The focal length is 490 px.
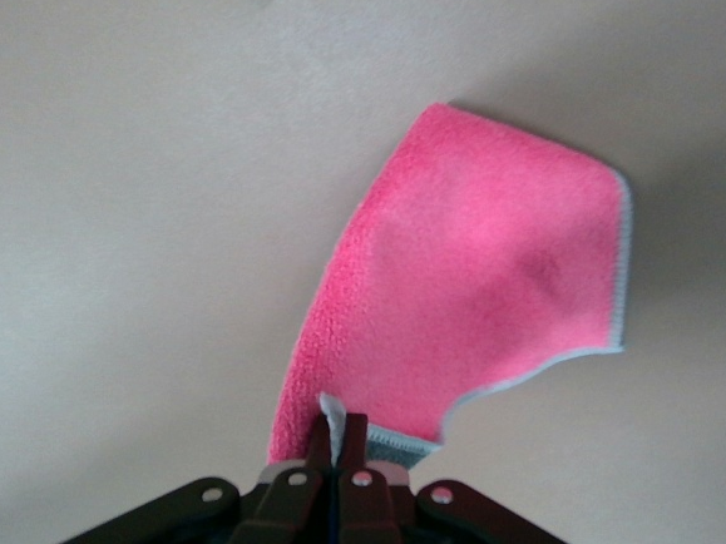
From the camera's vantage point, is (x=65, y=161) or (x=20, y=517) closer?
(x=65, y=161)

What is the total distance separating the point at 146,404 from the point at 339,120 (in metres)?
0.232

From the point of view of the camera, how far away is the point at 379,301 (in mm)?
197

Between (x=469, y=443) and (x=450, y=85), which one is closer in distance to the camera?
(x=450, y=85)

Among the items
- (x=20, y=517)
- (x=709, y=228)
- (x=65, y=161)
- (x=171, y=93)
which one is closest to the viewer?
(x=709, y=228)

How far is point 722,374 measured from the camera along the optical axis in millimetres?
239

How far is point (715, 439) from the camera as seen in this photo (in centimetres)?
25.2

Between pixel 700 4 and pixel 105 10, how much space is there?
267mm

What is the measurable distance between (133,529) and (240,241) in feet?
0.607

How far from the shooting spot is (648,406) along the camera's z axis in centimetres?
25.4

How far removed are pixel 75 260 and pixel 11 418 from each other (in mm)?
158

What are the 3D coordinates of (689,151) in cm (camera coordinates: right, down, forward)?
(14.3, -5.3, 20.6)

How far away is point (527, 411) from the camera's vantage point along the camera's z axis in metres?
0.270

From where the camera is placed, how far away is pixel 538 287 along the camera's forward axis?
225 mm

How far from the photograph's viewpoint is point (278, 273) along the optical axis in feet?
0.893

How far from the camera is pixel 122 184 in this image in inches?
10.74

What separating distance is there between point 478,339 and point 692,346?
0.375ft

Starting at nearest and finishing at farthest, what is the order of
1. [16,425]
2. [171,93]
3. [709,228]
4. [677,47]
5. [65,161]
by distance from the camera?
[677,47] → [709,228] → [171,93] → [65,161] → [16,425]

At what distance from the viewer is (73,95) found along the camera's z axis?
10.21 inches

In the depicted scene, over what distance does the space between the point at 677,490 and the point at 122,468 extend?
0.365m

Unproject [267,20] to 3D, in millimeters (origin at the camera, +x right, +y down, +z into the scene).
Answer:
(-44, -117, 225)

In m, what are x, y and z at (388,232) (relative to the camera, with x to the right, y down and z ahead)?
(0.011, -0.017, 0.210)

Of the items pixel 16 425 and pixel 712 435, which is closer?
pixel 712 435
